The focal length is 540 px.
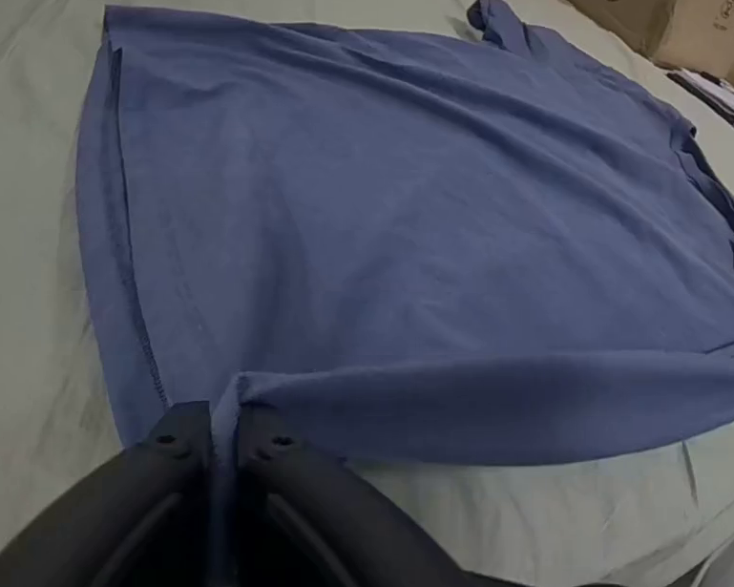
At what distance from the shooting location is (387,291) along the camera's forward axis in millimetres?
291

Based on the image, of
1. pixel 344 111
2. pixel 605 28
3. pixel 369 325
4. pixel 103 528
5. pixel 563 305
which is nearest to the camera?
pixel 103 528

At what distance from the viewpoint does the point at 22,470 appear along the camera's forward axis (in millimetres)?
180

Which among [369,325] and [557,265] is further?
[557,265]

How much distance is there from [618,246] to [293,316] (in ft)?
0.811

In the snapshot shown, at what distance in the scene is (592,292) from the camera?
33.6cm

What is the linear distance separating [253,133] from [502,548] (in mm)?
284

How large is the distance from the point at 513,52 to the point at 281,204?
40.5 centimetres

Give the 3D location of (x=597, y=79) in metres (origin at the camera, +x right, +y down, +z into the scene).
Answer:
(0.287, -0.235, 0.590)

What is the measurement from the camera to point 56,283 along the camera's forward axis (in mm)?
240

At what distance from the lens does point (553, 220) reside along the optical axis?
372 millimetres

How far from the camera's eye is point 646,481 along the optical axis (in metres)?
0.259

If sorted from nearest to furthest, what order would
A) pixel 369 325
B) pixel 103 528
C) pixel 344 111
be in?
pixel 103 528 → pixel 369 325 → pixel 344 111

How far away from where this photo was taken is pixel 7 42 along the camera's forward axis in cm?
36.0

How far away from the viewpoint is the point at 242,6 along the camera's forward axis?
508 mm

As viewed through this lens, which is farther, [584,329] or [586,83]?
[586,83]

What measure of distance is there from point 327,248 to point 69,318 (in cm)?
14.1

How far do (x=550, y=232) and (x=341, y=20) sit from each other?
1.127 feet

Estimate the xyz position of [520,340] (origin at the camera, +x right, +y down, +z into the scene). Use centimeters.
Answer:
(8.4, 2.7, 29.5)

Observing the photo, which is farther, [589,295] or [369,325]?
[589,295]

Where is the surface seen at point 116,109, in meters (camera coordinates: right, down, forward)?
(-0.168, -0.123, 0.324)

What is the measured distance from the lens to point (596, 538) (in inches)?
9.20

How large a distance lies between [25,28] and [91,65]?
0.107 meters
